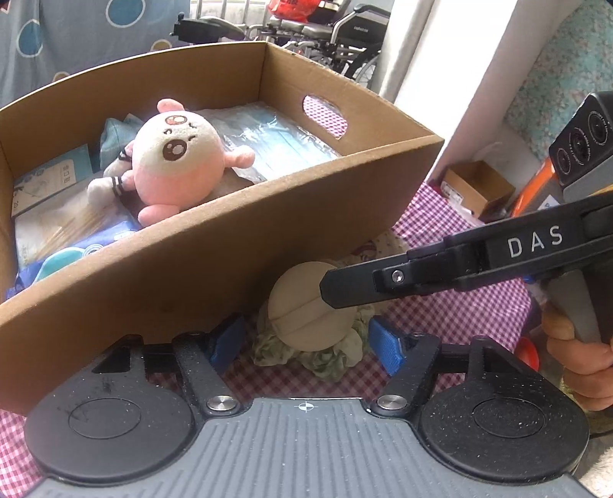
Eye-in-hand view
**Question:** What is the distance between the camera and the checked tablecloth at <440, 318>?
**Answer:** About 24.6 centimetres from the camera.

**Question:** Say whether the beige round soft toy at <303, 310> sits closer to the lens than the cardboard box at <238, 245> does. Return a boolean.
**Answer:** false

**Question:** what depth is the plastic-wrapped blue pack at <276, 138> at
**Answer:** That's 31.6 centimetres.

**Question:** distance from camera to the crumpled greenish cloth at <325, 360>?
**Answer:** Close to 16.8 centimetres.

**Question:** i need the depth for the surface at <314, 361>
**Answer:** Estimated at 16.8 centimetres.

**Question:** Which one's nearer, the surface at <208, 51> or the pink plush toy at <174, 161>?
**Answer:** The pink plush toy at <174, 161>, by the look of it.

